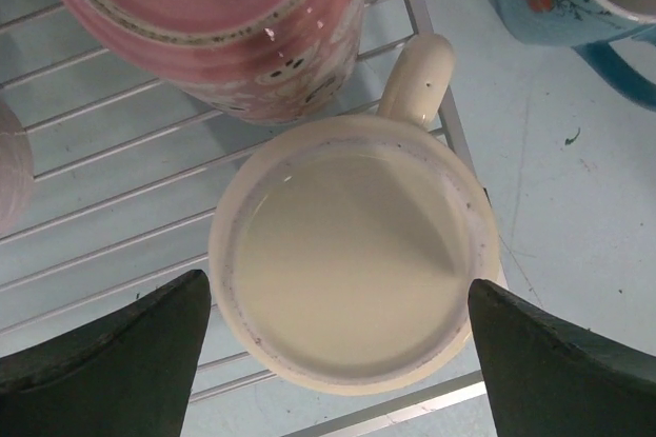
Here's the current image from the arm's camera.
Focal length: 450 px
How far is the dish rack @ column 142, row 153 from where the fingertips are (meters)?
0.184 m in a straight line.
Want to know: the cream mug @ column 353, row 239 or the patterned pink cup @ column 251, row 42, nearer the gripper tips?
That would be the cream mug.
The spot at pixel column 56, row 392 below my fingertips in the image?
Yes.
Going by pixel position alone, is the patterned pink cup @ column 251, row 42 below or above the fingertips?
The patterned pink cup @ column 251, row 42 appears above the fingertips in the shot.
